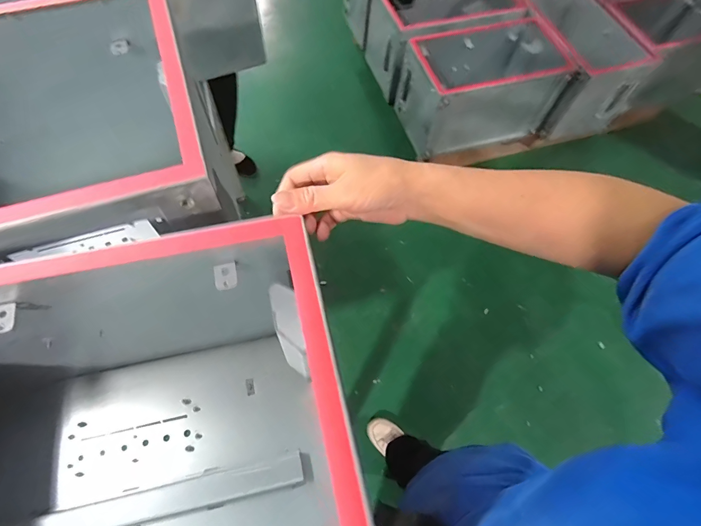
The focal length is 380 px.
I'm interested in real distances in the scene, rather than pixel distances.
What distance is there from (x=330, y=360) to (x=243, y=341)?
34.5 cm

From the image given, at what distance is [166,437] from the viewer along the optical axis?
0.497 meters

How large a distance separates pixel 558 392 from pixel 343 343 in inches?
29.16

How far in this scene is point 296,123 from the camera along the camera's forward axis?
2291 millimetres

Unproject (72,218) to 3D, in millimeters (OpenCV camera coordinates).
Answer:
(-229, -36, 303)

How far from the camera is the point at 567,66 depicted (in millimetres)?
1455

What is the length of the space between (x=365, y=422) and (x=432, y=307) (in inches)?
18.06

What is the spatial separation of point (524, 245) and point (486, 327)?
3.724 ft

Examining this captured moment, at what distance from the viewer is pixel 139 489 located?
46.7 centimetres

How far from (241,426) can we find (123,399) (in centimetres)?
17.2

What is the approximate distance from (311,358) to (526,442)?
1314mm

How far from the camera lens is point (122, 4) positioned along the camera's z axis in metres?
0.444

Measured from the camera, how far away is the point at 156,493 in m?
0.466

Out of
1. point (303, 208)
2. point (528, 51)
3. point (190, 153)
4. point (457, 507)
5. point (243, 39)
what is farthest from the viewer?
point (528, 51)

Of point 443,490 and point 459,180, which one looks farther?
point 443,490

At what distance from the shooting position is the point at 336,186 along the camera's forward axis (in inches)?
11.19

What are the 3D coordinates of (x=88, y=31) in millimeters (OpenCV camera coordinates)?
(-320, -283, 459)

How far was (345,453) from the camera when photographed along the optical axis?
232 millimetres

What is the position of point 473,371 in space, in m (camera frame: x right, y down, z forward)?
(0.433, 0.384, 1.356)

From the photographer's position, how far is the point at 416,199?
0.295 m

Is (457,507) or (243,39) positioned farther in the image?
(243,39)

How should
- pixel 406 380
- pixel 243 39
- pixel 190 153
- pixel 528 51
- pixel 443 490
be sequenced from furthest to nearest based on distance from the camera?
pixel 528 51 → pixel 406 380 → pixel 243 39 → pixel 443 490 → pixel 190 153
